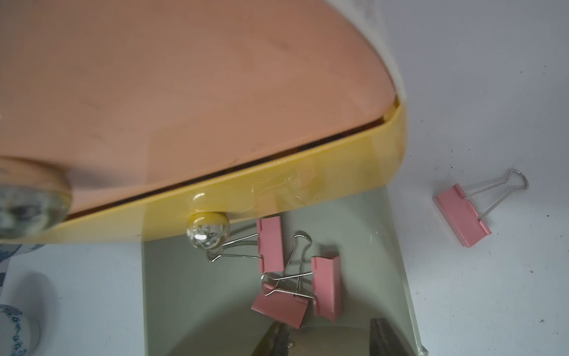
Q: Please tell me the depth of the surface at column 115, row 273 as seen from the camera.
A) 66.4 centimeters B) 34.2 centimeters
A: B
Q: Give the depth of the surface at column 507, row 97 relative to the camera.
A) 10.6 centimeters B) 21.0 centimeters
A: B
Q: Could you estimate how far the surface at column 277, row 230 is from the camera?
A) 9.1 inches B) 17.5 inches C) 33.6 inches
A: A
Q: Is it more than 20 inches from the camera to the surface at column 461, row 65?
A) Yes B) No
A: B
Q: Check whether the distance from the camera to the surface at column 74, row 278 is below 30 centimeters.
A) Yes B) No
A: B
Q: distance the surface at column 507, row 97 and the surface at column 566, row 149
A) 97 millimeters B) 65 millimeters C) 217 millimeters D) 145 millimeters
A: B
